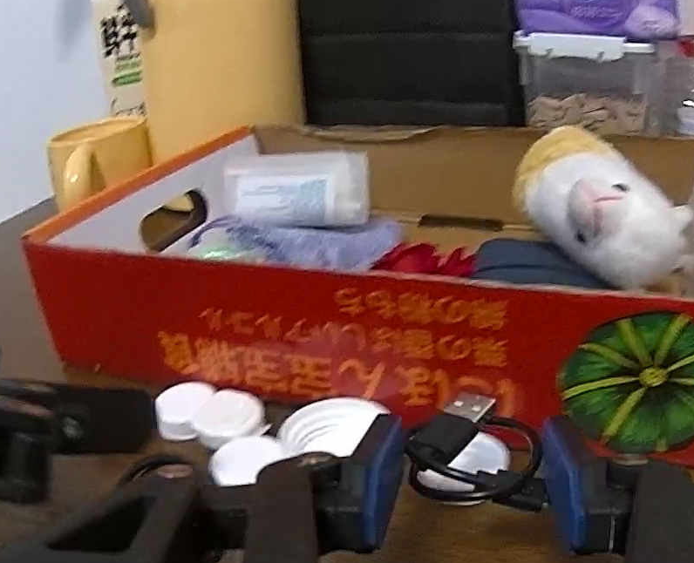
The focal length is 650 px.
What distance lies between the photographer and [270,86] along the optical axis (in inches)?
19.93

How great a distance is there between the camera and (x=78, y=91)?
2.953ft

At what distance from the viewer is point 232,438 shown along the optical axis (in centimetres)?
24.3

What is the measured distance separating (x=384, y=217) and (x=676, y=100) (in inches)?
11.55

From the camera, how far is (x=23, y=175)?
3.408ft

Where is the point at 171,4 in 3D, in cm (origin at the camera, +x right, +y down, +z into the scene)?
(-14.4, -21.1, 46.1)

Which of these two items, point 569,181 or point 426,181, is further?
point 426,181

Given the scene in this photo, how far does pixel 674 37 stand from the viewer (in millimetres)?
406

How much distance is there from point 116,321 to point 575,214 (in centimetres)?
20.9

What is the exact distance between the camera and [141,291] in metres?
0.27

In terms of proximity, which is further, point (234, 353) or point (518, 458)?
point (234, 353)

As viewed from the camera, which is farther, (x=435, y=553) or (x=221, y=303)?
(x=221, y=303)

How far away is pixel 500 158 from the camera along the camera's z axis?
1.341ft

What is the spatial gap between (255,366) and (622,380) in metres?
0.14

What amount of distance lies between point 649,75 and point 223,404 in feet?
1.30

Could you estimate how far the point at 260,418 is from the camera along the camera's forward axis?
25.1 centimetres

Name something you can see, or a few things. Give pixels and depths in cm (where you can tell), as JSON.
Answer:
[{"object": "white-and-yellow plush toy", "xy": [603, 206], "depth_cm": 25.1}, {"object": "clear container", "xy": [588, 85]}, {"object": "coiled black USB cable", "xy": [464, 433]}, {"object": "yellow jug", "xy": [220, 15], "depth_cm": 46.7}, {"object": "yellow mug", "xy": [98, 163], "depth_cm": 50.5}, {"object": "orange cardboard box", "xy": [385, 337], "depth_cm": 22.7}]

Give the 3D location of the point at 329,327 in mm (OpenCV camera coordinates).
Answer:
(-7, 16, 234)
